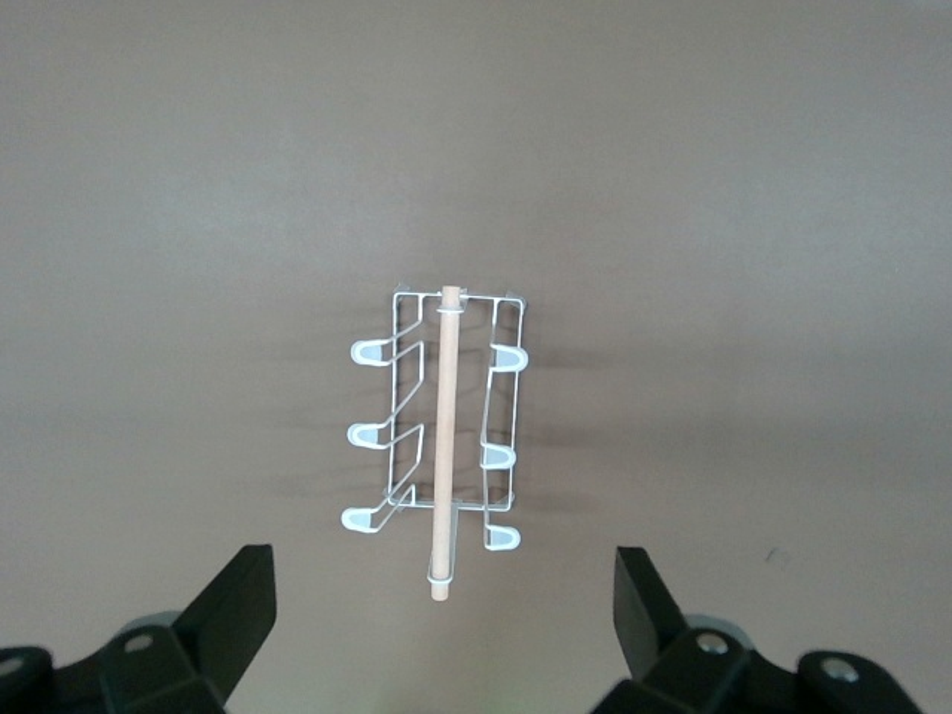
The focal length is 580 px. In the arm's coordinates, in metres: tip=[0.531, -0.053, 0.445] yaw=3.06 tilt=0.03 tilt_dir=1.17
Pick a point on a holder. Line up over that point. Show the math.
Holder: at (441, 438)
Where the gripper would land: (475, 373)
Offset right in the picture: about -0.024 m
Offset up in the picture: about -0.026 m
Picture right, in the arm's axes = (cos(yaw), sin(yaw)) = (cos(3.06), sin(3.06)) = (-0.997, 0.082)
Picture up, in the arm's axes = (-sin(yaw), cos(yaw)) = (-0.082, -0.997)
Move = offset right * picture right + offset up * picture up = -0.024 * (-0.997, 0.082) + (-0.026) * (-0.082, -0.997) = (0.026, 0.024) m
New position = tip + move = (0.531, -0.053) + (0.026, 0.024) = (0.557, -0.029) m
Length of the move = sqrt(0.026^2 + 0.024^2) = 0.035 m
Lined up to begin with (within 0.02 m)? 0.035 >= 0.02, so no
